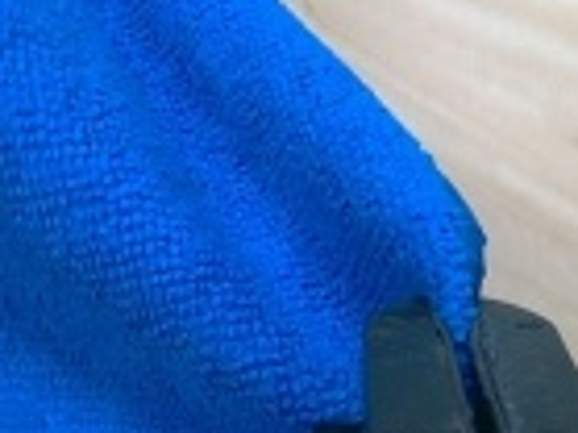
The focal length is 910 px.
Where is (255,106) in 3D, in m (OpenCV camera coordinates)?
(-0.004, -0.016, 0.134)

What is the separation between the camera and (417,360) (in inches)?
3.54

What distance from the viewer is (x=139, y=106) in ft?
0.448

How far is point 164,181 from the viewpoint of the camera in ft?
0.420

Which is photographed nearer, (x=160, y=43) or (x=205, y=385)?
(x=205, y=385)

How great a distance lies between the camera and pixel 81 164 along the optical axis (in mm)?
134

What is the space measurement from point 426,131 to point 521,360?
14.9 cm

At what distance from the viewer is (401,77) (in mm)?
248

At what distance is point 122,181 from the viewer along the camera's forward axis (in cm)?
12.6

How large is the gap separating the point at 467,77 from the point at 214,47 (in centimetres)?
12.1

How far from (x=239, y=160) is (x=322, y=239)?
0.018 m

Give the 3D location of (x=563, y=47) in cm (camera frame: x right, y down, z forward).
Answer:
(7.6, -4.6, 25.1)

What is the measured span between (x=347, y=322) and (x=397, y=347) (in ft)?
0.099

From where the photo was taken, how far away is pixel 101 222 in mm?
126

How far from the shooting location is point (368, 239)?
4.76 inches

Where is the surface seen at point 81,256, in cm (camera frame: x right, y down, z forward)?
(-2.9, 0.6, 12.9)

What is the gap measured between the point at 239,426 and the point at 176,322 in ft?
0.059

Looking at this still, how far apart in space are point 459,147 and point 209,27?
0.102 metres

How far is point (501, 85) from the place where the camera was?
0.242 m
